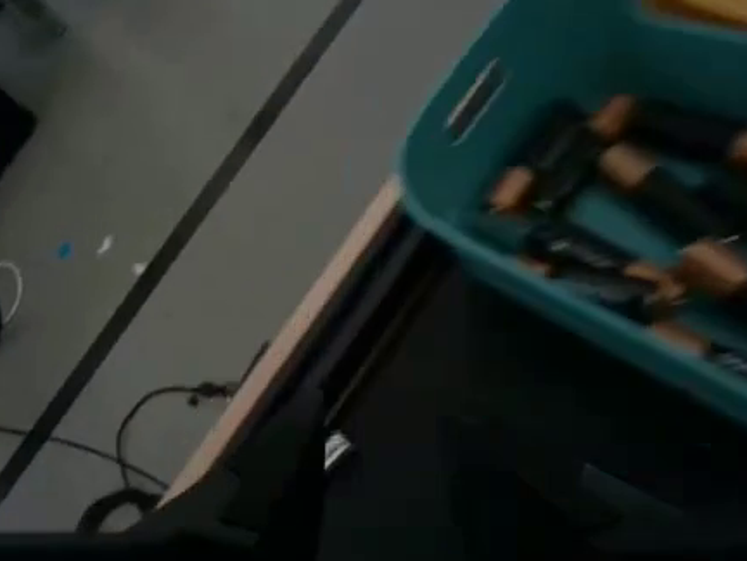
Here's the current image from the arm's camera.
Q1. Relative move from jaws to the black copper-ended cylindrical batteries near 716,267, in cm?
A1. 10.6 cm right, 1.3 cm up, 6.5 cm forward.

